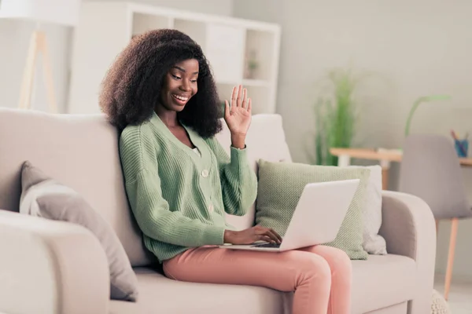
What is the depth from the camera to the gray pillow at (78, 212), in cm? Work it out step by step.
Edge pixels: (21, 175), (137, 285)
Real span parallel to the image plane ~ 38.9 cm
Span in pixels = sqrt((137 - 21)**2 + (285 - 175)**2) = 160 px
Focal length ~ 840 px
Depth = focal length * real span / span in pixels = 840 * 38.9 / 160 = 204.2 cm
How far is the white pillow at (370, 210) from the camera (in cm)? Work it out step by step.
Edge pixels: (364, 166), (370, 253)
Real span parallel to the image plane ~ 32.2 cm
Span in pixels = sqrt((370 - 364)**2 + (253 - 166)**2) = 87 px
Depth = focal length * real span / span in pixels = 840 * 32.2 / 87 = 310.9 cm
